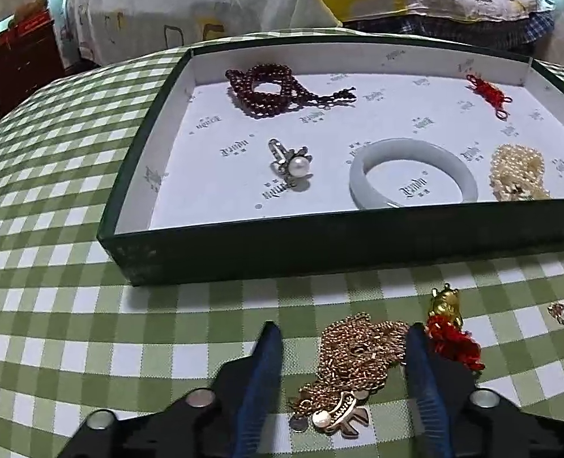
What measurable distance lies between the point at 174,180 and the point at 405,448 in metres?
0.176

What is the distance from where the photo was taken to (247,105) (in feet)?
0.781

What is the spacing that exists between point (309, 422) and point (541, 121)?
0.977ft

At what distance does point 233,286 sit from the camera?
5.79 inches

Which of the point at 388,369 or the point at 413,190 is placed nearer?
the point at 388,369

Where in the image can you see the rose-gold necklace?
(351,363)

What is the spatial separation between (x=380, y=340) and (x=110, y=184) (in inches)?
7.18

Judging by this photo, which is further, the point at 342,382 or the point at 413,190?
the point at 413,190

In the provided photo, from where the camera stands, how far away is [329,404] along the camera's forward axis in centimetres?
10.9

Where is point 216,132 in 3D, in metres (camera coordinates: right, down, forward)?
(-0.045, -0.065, 0.227)

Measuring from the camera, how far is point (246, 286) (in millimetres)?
147

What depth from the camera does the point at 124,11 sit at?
2.746 feet

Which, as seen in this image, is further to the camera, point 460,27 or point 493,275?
point 460,27

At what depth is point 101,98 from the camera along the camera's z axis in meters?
0.302

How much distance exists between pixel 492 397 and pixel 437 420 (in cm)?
1.5

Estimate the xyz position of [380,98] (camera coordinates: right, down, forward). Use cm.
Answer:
(7.3, -10.3, 25.0)

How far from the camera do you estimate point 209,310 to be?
0.140m

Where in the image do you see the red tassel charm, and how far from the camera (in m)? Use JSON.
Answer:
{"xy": [450, 335], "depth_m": 0.112}

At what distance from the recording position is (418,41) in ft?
0.868
